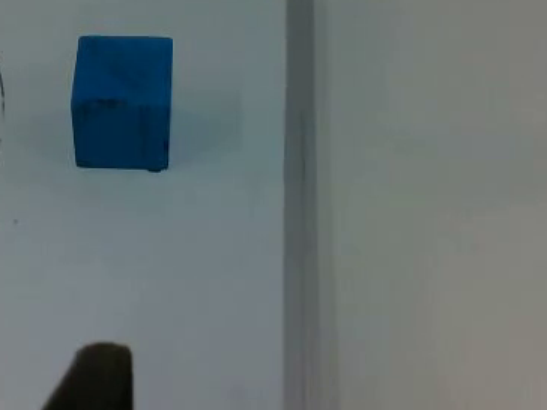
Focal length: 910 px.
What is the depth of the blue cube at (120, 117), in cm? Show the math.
Physical span ≈ 6.8 cm
Edge pixels: (119, 168), (123, 37)
Span in pixels = √((123 - 119)² + (168 - 37)²) = 131 px
Distance = focal length × physical span / span in pixels = 910 × 6.8 / 131 = 47.2 cm
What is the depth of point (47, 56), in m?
0.542
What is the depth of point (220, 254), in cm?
44.8
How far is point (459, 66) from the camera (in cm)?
53.4
